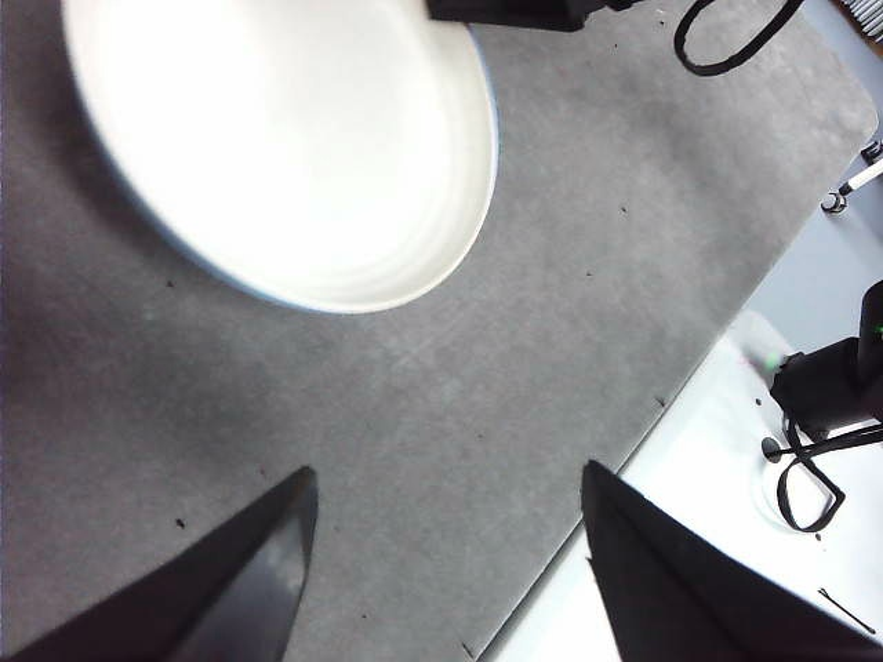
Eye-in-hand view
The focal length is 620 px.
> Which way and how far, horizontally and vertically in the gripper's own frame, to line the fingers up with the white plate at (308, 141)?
It's 7.4cm left and 5.0cm up in the gripper's frame.
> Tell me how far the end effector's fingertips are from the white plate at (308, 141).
It's 24.4cm.
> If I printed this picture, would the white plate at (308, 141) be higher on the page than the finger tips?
Yes.
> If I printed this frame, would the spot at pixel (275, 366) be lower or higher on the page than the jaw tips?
The spot at pixel (275, 366) is higher in the frame.
